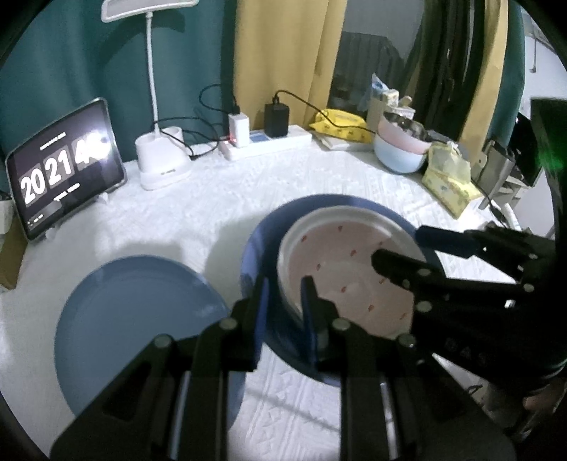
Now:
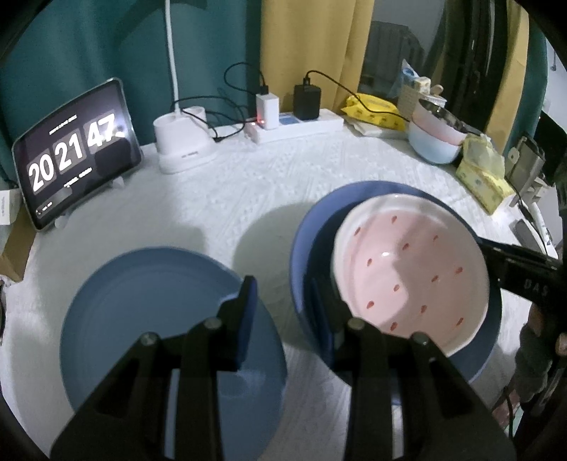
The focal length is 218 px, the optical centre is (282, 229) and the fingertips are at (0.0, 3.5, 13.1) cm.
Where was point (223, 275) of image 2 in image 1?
[195, 280]
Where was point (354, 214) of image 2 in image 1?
[299, 225]
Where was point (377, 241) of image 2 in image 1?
[324, 248]
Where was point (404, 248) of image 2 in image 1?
[351, 254]
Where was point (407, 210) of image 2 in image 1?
[352, 220]
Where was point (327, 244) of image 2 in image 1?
[275, 251]
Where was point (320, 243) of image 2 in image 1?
[270, 250]
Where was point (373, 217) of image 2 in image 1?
[319, 227]
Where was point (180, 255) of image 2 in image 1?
[159, 263]
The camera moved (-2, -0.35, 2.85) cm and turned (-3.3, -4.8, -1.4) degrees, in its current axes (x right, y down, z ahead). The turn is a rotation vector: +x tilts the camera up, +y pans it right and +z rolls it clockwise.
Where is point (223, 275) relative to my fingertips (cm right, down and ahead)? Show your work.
Same point in image 1: (195, 280)
Lens distortion: too large to triangulate
Depth: about 16.1 cm
Right of the camera: about -4.5 cm
Down from the camera: about 3.5 cm
Offset = (right, down, depth) - fingertips = (-4.5, 3.5, 16.1) - (0.0, 3.5, 13.1) = (-4.5, 0.0, 3.0) cm
Would the fingertips close on that exact spot? no
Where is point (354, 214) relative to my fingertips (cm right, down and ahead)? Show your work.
Same point in image 1: (299, 225)
Lens distortion: small
Corrected for the turn = (299, 225) rotated by (3.3, 4.8, 1.4) degrees = (318, 213)
Disparity in x = 318 - 354 = -36 px
Pixels from centre = 318 - 282 = 36 px
Depth = (focal length * move right - pixels from centre * move ahead) / disparity = (218 * (-2) - 36 * 2.85) / (-36) = (-436 - 102.6) / (-36) = -538.6 / (-36) = 15.0 cm
Right of the camera: about 5.2 cm
Down from the camera: about -1.0 cm
Offset = (right, down, depth) - fingertips = (5.2, -1.0, 15.0) - (0.0, 3.5, 13.1) = (5.2, -4.5, 1.9) cm
Would the fingertips close on that exact spot? no
